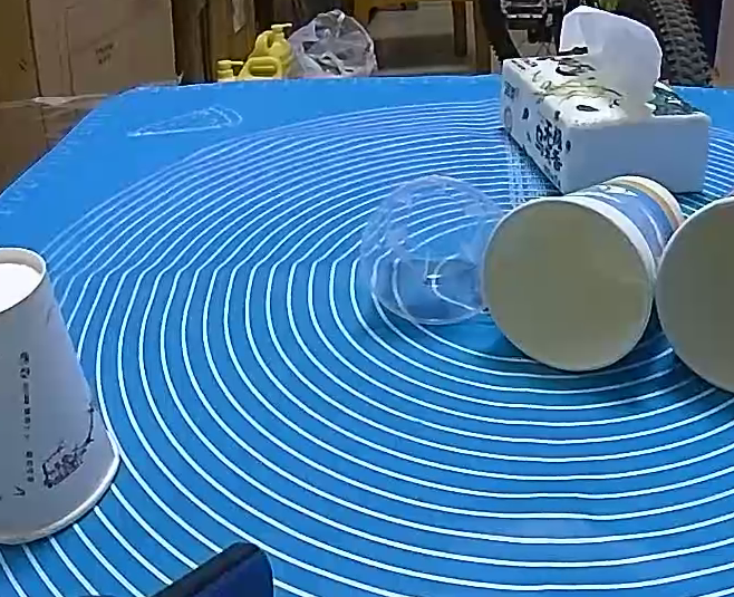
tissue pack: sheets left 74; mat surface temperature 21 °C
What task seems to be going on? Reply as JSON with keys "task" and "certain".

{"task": "handling or tidying cups on a table", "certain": false}

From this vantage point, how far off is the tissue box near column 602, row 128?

440 millimeters

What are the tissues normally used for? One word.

Wiping

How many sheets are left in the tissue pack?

74 sheets

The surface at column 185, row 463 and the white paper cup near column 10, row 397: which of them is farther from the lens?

the surface at column 185, row 463

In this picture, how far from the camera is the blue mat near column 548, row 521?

258 millimeters

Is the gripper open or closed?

It's not possible to tell, as only a dark blue tip shows at the bottom edge.

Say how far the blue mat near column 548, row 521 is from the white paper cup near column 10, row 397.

177 millimeters

